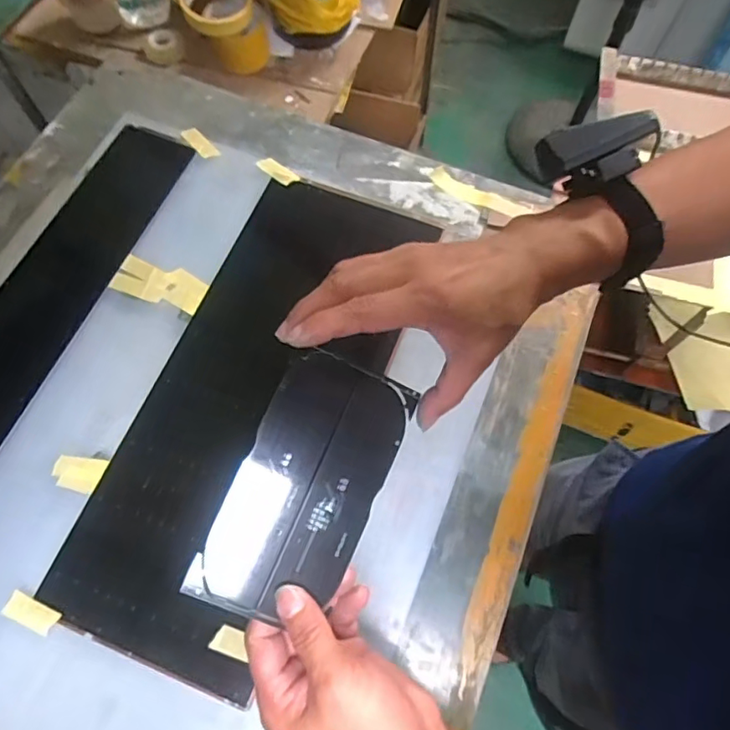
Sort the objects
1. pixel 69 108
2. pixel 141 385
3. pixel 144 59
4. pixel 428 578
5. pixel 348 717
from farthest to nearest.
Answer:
pixel 144 59
pixel 69 108
pixel 141 385
pixel 428 578
pixel 348 717

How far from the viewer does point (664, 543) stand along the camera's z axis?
0.340 meters

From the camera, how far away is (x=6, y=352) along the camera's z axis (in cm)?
64.3

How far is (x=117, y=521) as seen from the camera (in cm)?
49.6

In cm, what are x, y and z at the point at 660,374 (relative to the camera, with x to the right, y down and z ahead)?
(49.3, 1.6, 89.7)

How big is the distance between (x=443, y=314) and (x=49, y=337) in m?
0.584

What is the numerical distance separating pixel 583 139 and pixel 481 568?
0.358m

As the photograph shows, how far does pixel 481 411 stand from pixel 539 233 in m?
0.237

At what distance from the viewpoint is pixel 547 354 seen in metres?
0.561

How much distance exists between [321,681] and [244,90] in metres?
0.704

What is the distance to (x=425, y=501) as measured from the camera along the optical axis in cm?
51.4

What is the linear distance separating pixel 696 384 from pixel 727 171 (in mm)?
594

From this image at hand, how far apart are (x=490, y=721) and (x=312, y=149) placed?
4.099ft

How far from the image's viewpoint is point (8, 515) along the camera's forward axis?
1.665 feet

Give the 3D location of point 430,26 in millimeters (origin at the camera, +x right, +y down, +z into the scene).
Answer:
(186, -961, 1524)

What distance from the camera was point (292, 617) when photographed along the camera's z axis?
0.307 meters

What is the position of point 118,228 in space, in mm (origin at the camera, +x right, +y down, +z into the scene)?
(-329, -181, 716)

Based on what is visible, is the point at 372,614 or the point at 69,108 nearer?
the point at 372,614

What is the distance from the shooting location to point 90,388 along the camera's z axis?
549mm

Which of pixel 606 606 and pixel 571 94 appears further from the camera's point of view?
pixel 571 94

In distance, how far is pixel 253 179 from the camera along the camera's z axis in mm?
651

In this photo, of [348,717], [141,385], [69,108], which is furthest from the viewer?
[69,108]
